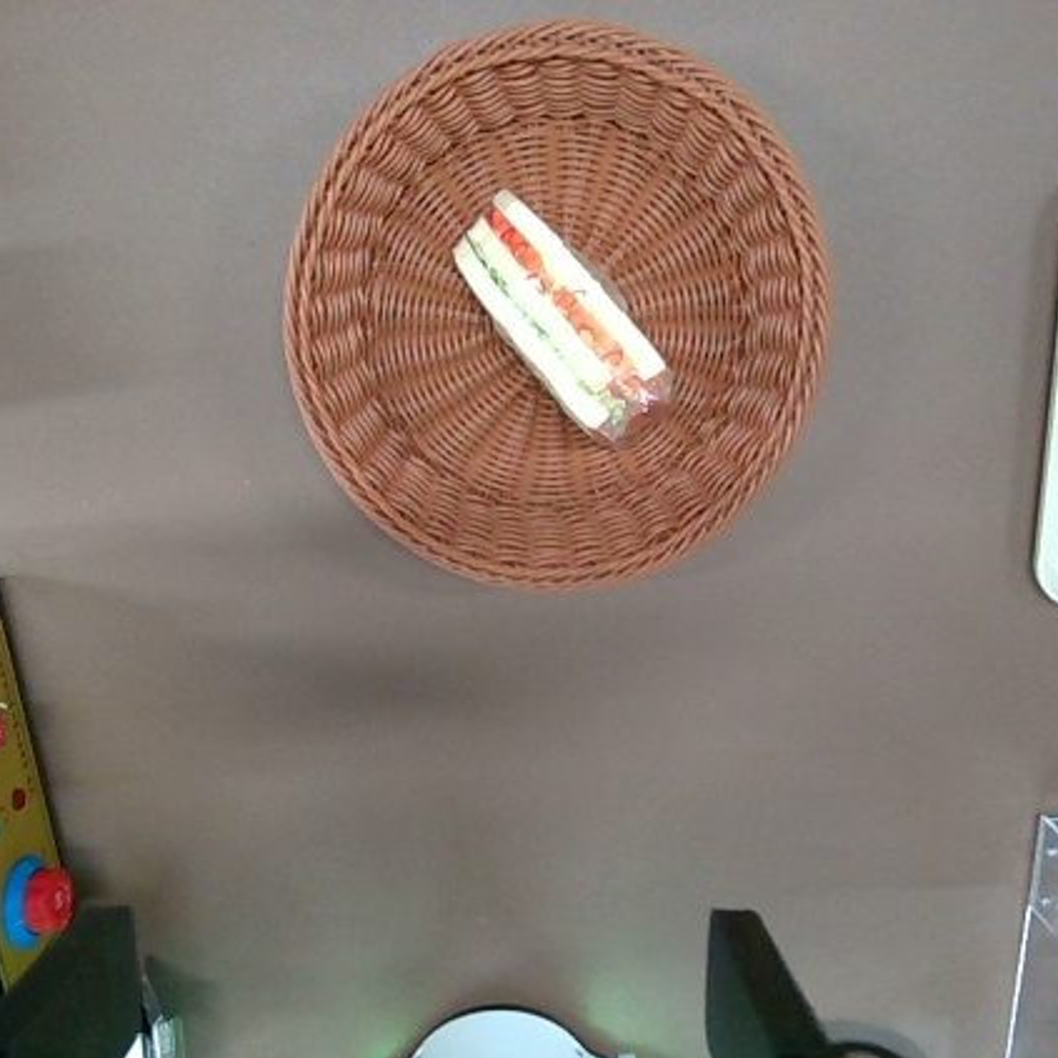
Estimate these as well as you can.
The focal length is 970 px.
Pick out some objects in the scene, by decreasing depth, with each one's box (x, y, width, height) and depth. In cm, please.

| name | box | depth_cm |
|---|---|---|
| round brown wicker basket | [285, 23, 545, 567] | 52.9 |
| wrapped sandwich | [455, 190, 218, 255] | 47.8 |

